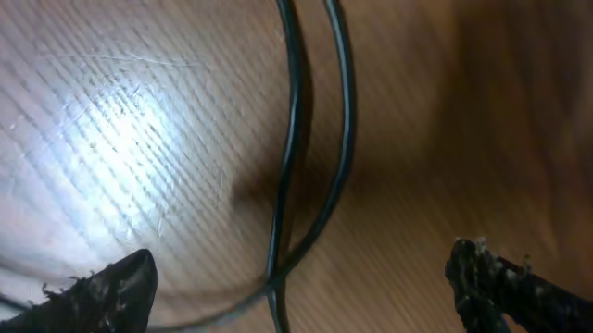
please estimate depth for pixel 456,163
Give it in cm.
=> Roughly 13.2 cm
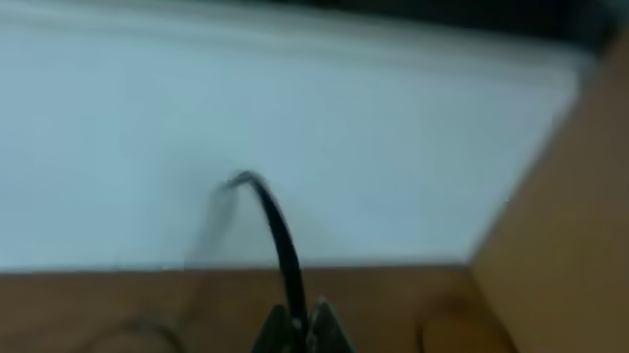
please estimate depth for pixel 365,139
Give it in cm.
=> Roughly 55.9 cm
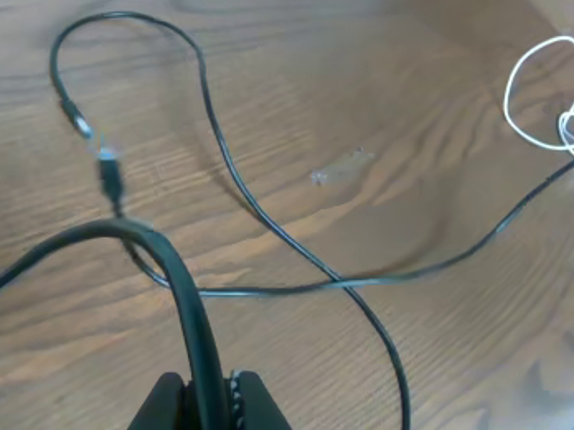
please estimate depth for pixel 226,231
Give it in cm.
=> Roughly 40.3 cm
